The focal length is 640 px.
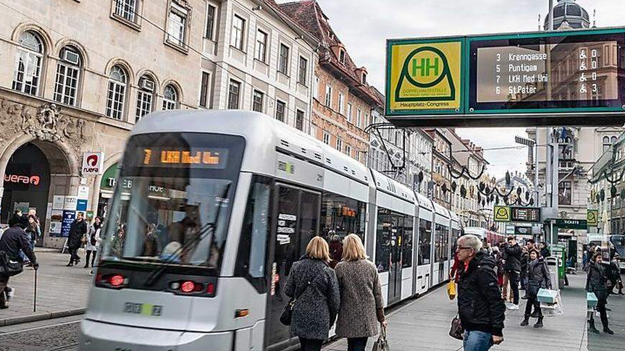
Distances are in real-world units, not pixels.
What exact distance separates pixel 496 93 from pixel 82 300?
10.2 metres

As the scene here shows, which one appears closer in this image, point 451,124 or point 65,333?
point 451,124

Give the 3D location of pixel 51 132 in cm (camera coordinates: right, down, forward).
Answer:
(-923, -151, 2293)

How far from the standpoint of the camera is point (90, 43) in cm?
2458

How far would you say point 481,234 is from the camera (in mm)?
39011

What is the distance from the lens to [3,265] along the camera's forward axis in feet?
37.2

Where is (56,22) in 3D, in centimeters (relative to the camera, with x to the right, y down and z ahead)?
(-913, -547, 2315)

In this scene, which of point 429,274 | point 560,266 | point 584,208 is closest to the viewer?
point 429,274

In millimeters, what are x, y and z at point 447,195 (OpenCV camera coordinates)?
(16505, 2481, 77312)

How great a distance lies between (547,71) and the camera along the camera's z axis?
6.82m

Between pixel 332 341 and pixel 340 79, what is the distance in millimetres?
34010

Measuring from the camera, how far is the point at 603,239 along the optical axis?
854cm

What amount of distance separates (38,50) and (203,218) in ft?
59.9

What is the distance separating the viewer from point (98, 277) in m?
7.34

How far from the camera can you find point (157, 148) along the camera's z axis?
25.0 feet

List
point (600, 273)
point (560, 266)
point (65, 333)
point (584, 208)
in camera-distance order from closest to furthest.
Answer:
point (600, 273) < point (65, 333) < point (560, 266) < point (584, 208)

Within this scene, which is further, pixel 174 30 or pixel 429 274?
pixel 174 30

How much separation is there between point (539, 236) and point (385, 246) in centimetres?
2664

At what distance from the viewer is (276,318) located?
8059 millimetres

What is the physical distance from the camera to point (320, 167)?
31.1 feet

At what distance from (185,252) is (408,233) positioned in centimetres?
996

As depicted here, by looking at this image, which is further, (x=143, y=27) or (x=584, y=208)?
(x=584, y=208)

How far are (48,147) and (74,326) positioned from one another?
14.4 m
